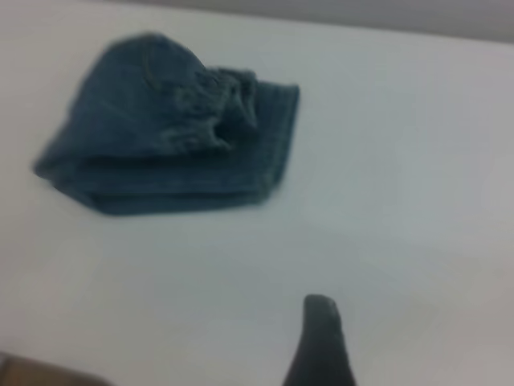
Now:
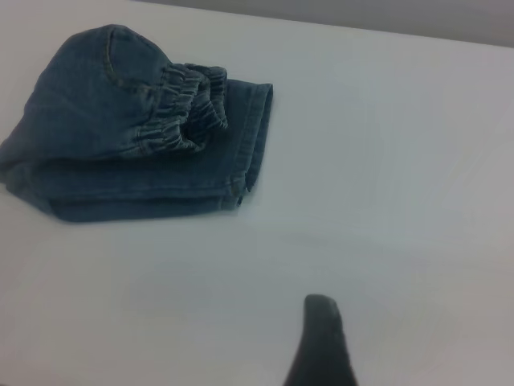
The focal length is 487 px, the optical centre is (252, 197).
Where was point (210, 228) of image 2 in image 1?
[239, 221]
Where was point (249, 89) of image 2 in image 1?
[276, 90]
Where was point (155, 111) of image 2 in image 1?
[189, 112]
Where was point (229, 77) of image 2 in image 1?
[258, 79]
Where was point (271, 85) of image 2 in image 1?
[297, 86]
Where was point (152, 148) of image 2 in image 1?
[187, 146]
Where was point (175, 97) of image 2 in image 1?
[208, 99]
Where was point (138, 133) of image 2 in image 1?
[173, 132]
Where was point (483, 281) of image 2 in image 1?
[502, 273]
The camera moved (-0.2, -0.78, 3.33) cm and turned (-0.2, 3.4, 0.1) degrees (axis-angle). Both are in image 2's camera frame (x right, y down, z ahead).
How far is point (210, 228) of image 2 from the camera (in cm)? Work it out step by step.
Match in image 1: (239, 221)
Lens distortion: small
Without the rotation = (239, 221) rotated by (0.2, -3.4, -0.1) degrees = (210, 219)
Disparity in y = 219 - 228 = -9 px, too small to triangulate
Depth by eye ~ 53.1 cm
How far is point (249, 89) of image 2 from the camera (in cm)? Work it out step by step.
Match in image 1: (276, 90)
Lens distortion: small
Without the rotation = (276, 90) rotated by (0.2, -3.4, -0.1) degrees = (247, 88)
Disparity in x = 247 - 249 = -2 px, too small to triangulate
Depth by eye ~ 62.6 cm
